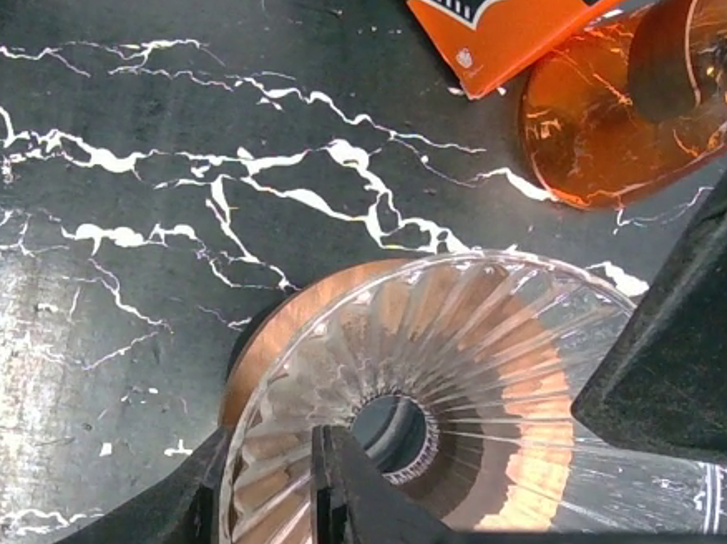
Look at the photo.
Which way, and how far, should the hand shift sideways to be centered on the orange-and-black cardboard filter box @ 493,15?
It's 8.6 centimeters right.
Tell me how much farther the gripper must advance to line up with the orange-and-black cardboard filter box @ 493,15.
19.6 centimeters.
